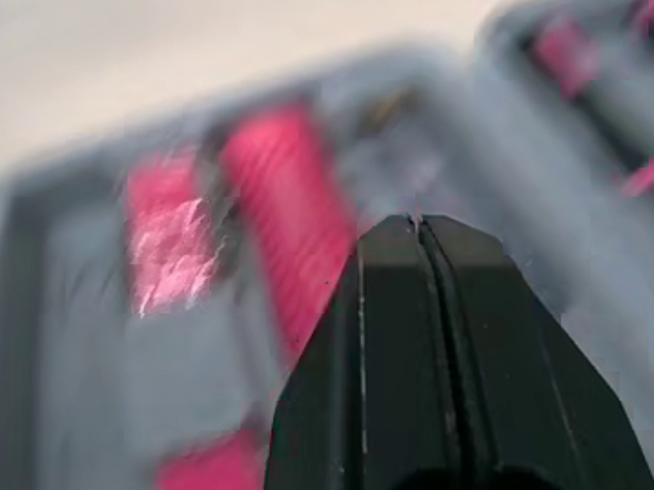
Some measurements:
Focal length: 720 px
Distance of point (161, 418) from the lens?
around 13.0 cm

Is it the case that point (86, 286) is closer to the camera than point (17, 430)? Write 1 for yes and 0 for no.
0

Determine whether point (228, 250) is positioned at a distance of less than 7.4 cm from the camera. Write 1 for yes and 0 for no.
0

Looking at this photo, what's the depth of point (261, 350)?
around 14.5 cm

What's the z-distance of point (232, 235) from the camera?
around 16.6 cm

